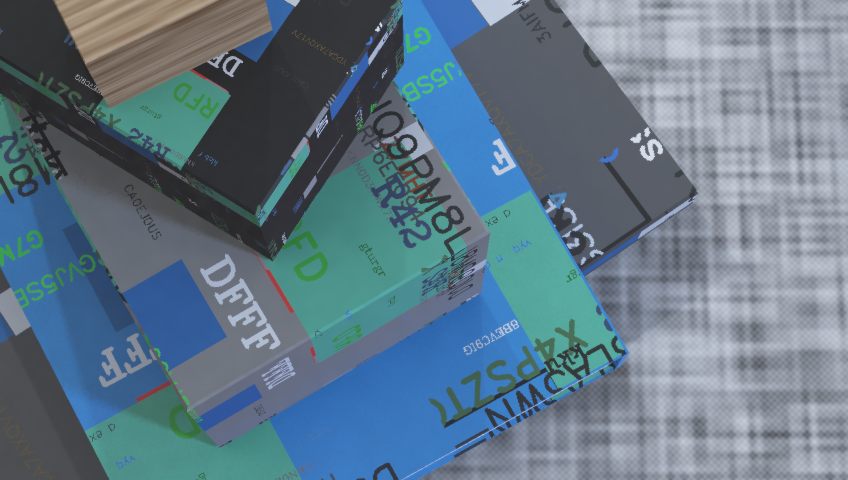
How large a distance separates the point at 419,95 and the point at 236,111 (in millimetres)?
143

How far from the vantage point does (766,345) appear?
586mm

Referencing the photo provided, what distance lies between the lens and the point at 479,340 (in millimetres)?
546

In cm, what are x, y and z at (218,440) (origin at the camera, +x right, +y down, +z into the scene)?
(-6.0, 5.9, 52.4)

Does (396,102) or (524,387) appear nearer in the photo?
(396,102)

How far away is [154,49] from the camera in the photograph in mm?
409

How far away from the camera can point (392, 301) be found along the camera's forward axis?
48.3cm

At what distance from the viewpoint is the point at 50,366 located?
0.570 m

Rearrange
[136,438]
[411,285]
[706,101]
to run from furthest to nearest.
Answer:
[706,101] > [136,438] > [411,285]

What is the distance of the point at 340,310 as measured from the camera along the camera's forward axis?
1.535 feet

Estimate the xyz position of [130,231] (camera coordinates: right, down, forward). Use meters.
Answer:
(-0.078, -0.002, 0.473)

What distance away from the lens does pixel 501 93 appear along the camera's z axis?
23.28 inches

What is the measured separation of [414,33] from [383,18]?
0.136m

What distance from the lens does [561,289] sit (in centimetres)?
55.0

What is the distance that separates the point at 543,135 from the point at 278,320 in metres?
0.154

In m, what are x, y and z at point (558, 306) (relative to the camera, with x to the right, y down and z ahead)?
(0.041, 0.020, 0.549)

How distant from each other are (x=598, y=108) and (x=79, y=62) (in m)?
0.212

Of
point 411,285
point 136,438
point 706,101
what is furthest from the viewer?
point 706,101

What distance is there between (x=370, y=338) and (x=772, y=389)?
0.148 meters

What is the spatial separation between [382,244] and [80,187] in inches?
3.24

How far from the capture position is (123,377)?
21.39 inches

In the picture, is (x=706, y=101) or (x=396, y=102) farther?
(x=706, y=101)
